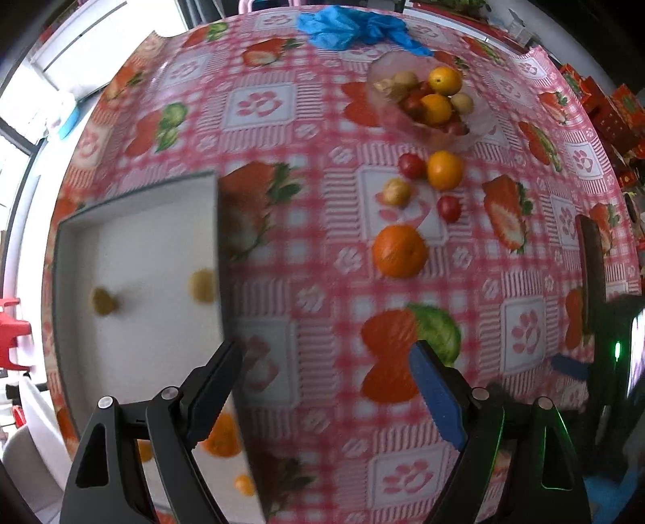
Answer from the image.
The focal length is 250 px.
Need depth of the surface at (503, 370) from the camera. 17.9 cm.
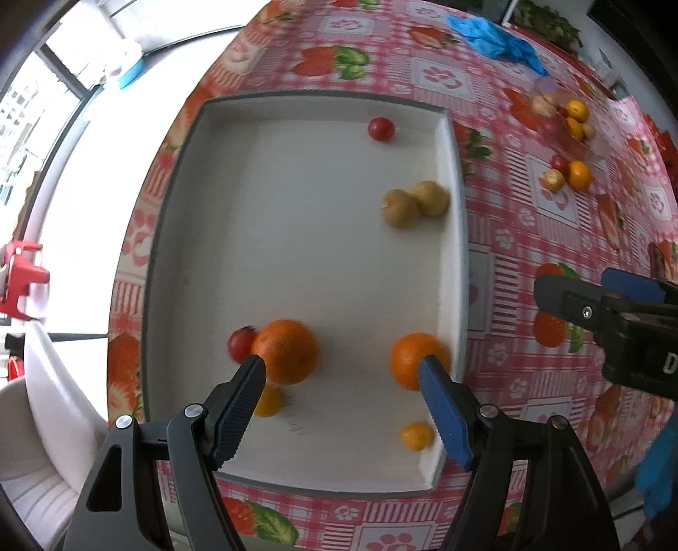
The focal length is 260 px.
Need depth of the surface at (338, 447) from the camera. 16.8 cm.
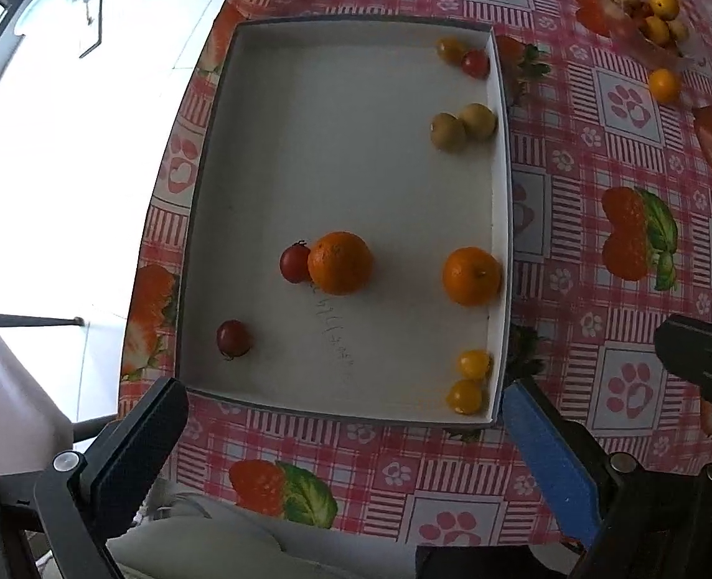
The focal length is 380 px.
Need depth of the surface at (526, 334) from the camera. 25.6 cm.
